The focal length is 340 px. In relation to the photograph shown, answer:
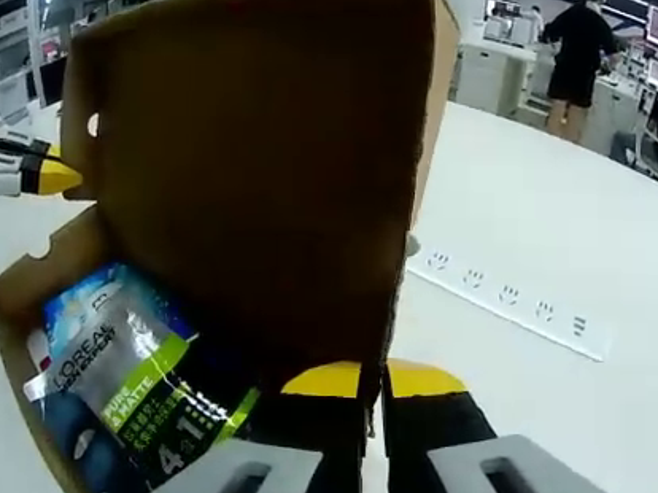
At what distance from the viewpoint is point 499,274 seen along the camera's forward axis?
1.055 ft

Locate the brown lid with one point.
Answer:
(259,153)

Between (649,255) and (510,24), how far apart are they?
5300 mm

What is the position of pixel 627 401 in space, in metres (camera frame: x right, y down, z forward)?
(0.255, 0.151, 0.185)

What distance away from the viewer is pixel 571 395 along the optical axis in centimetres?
20.7

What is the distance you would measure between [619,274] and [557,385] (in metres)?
0.207

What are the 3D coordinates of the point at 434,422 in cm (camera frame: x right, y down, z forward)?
(2.6, 4.6, 7.5)

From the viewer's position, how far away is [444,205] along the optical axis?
419 millimetres

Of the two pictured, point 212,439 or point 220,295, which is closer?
point 212,439

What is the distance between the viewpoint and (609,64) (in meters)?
1.484

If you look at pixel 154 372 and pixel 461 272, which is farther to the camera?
pixel 461 272

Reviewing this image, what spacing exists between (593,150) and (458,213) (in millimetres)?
2597

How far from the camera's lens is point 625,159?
1.685 meters

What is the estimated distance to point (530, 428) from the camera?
195 mm

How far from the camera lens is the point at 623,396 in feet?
0.623

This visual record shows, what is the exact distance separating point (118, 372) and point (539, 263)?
1.337ft

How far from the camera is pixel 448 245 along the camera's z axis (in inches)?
14.10

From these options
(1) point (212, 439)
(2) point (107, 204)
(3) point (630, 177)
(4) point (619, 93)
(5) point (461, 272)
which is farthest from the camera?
(4) point (619, 93)
